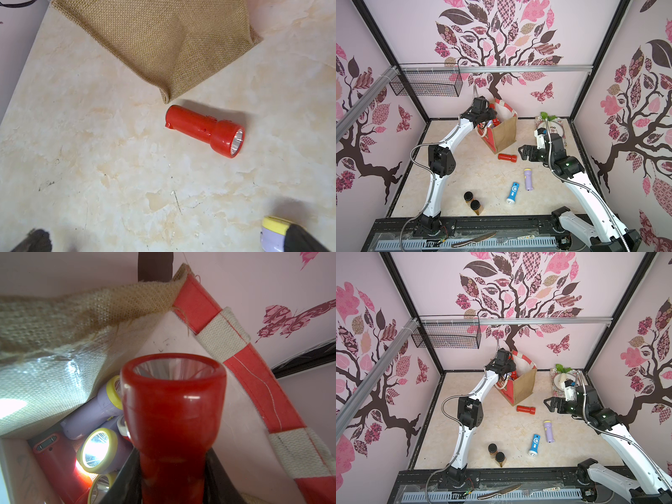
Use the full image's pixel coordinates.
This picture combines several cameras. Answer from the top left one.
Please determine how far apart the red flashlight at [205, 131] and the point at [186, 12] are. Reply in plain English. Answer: The actual distance between the red flashlight at [205, 131] and the point at [186, 12] is close to 15.1 cm.
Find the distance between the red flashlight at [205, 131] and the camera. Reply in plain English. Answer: The distance between the lens and the red flashlight at [205, 131] is 34.4 cm.
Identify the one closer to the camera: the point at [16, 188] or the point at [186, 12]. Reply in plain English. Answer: The point at [16, 188] and the point at [186, 12] differ in depth, and the closer of them is the point at [186, 12].
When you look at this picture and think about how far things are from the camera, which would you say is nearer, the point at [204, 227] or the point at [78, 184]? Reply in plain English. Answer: In the depth comparison of the point at [204, 227] and the point at [78, 184], the closer one is the point at [204, 227].
